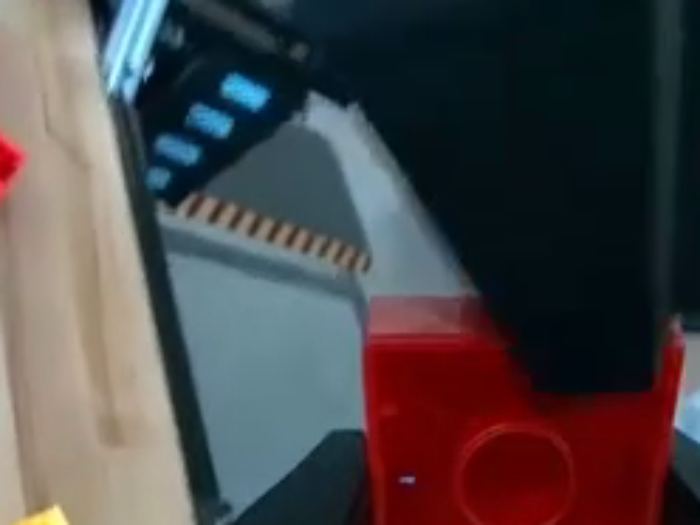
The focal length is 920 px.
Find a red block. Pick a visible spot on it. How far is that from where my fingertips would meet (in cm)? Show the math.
Where the fingertips would meet: at (505, 481), depth ≈ 11.0 cm
Red block: at (517, 472), depth ≈ 9.8 cm
Forward = object depth - fingertip depth = 9.8 - 11.0 = -1.2 cm
Right of the fingertips ≈ 0.0 cm
Down from the fingertips ≈ -0.3 cm
Straight-line distance = √(forward² + right² + down²) = √((-1.2)² + 0.0² + (-0.3)²) = 1.2 cm
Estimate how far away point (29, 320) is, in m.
0.449
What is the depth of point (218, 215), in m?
2.159
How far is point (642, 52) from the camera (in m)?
0.071
